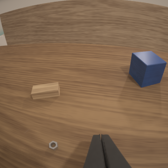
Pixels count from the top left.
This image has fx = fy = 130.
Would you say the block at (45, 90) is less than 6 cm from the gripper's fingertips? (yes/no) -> No.
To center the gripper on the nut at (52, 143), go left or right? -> Left.
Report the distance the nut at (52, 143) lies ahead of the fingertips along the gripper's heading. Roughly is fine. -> About 2 cm.
